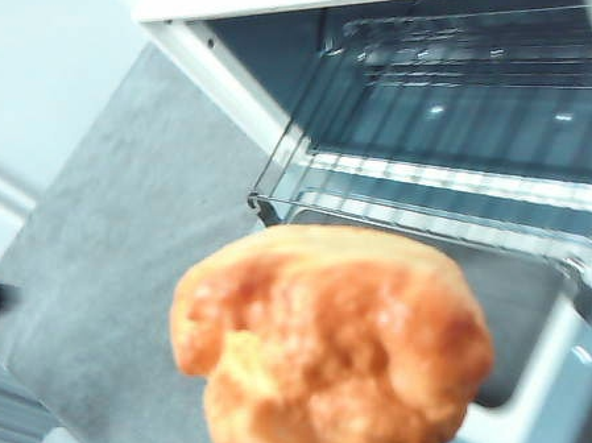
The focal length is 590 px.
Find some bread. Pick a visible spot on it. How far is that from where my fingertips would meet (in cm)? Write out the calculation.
Where the fingertips would meet: pixel (335, 441), depth ≈ 12.3 cm
Bread: pixel (339, 339), depth ≈ 7.9 cm
Forward = object depth − fingertip depth = 7.9 − 12.3 = -4.4 cm
Right of the fingertips ≈ 0.0 cm
Down from the fingertips ≈ -2.4 cm
Straight-line distance = √(forward² + right² + down²) = √((-4.4)² + 0.0² + (-2.4)²) = 5.0 cm
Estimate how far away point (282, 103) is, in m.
0.451
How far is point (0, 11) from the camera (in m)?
1.284
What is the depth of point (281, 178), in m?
0.542
